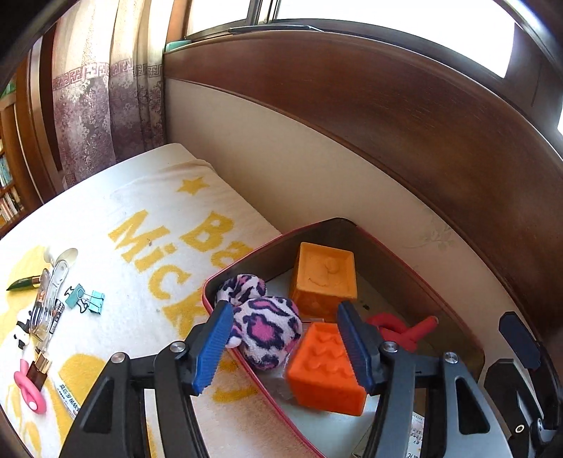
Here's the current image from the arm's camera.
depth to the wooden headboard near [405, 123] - 13.1 centimetres
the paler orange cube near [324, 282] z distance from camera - 17.6 centimetres
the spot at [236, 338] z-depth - 11.8 centimetres
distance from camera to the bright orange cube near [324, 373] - 11.7 centimetres
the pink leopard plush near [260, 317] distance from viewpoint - 12.8 centimetres
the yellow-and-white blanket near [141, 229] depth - 25.5 centimetres
